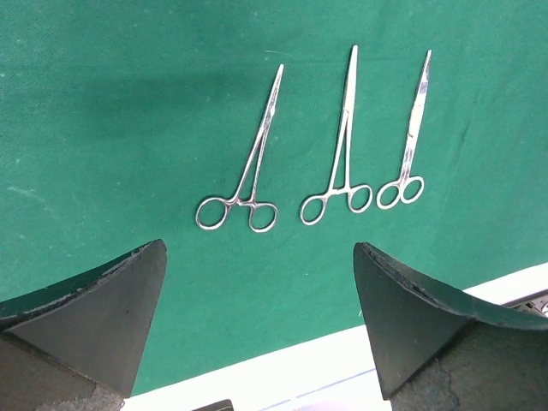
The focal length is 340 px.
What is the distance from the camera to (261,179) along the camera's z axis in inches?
9.85

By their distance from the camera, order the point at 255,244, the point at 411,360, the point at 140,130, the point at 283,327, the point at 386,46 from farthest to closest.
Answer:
the point at 283,327
the point at 255,244
the point at 386,46
the point at 140,130
the point at 411,360

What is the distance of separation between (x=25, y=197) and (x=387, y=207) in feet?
0.92

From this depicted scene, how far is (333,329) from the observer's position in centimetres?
39.3

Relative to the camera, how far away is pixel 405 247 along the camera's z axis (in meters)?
0.36

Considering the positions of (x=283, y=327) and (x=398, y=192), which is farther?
(x=283, y=327)

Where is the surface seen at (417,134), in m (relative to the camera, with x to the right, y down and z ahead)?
(0.122, -0.063, 0.282)

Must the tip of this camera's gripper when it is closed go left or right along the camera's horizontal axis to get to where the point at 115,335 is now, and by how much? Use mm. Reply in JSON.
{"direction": "left", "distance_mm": 43}

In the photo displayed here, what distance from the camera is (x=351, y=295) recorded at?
0.37 metres

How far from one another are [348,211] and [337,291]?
0.10 metres

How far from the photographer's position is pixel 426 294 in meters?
0.09

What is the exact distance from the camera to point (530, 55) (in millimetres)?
282

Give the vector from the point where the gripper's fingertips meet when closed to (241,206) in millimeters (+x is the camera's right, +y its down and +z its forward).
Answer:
(-18, -19, 107)

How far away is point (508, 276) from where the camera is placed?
49.5 centimetres

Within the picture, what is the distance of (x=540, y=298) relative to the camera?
1.892ft

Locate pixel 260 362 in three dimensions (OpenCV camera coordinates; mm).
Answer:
(-13, 172, 378)

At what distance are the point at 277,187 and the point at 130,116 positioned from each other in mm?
115

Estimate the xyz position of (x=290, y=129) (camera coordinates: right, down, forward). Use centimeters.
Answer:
(1.3, -5.6, 23.8)

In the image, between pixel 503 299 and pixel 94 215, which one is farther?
pixel 503 299

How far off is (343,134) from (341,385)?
1.280 ft

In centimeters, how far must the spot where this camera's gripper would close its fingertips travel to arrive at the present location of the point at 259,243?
13.4

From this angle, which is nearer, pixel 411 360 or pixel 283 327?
pixel 411 360

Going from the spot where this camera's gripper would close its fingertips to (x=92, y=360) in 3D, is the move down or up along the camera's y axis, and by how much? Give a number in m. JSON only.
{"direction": "down", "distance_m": 0.023}

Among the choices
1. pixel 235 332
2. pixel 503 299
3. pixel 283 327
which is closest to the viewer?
pixel 235 332

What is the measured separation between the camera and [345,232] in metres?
0.31

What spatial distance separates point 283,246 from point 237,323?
95 millimetres

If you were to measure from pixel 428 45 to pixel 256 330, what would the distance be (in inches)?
11.54
